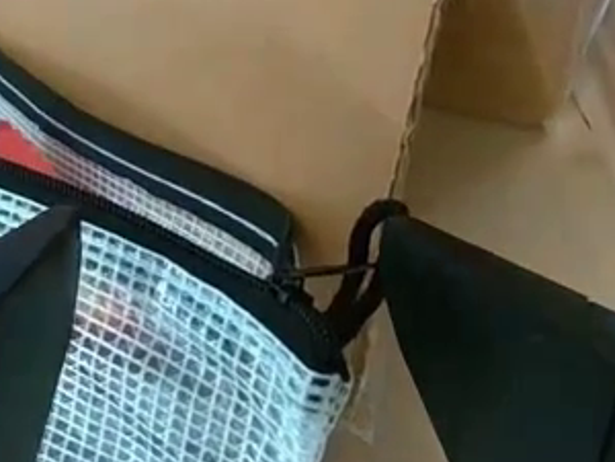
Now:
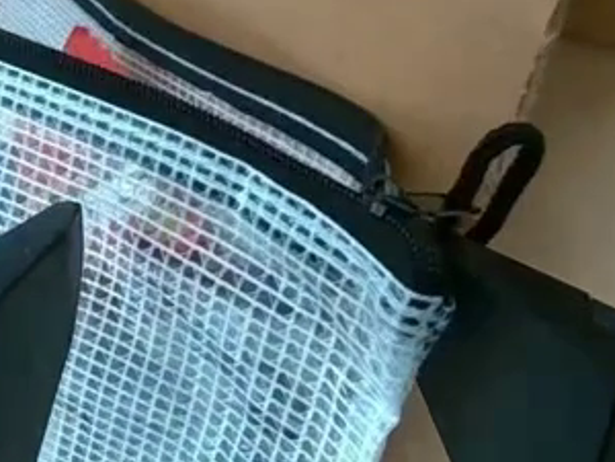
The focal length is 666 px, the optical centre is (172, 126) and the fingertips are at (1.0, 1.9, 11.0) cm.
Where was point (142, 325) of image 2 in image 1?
[76, 413]
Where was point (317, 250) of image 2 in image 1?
[231, 336]
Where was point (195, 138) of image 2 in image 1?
[118, 234]
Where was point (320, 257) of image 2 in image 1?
[234, 342]
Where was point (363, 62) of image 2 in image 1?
[262, 152]
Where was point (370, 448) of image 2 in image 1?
out of view
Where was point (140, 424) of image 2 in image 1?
out of view
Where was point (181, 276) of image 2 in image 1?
[110, 363]
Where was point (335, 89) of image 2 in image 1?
[240, 176]
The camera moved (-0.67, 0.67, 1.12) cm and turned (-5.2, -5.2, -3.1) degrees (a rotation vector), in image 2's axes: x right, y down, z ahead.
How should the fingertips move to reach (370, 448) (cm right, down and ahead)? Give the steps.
Match in image 1: out of view, so can't triangulate
Depth by eye ~ 9.6 cm
Right of the camera = (x - centre x) * depth / focal length = (370 - 172) * 9.6 / 666 = 2.9 cm
Down from the camera = (y - centre y) * depth / focal length = (448 - 126) * 9.6 / 666 = 4.6 cm
From the fingertips = (right, down, depth) - fingertips = (2.9, 4.6, 9.6) - (1.0, 1.9, 11.0) = (1.9, 2.7, -1.4) cm
Would the fingertips close on that exact spot? no
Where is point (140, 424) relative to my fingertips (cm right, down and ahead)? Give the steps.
Match in image 1: out of view, so can't triangulate
Depth by eye ~ 12.1 cm
Right of the camera = (x - centre x) * depth / focal length = (140 - 172) * 12.1 / 666 = -0.6 cm
Down from the camera = (y - centre y) * depth / focal length = (424 - 126) * 12.1 / 666 = 5.4 cm
From the fingertips = (right, down, depth) - fingertips = (-0.6, 5.4, 12.1) - (1.0, 1.9, 11.0) = (-1.6, 3.5, 1.1) cm
Would the fingertips close on that exact spot? no
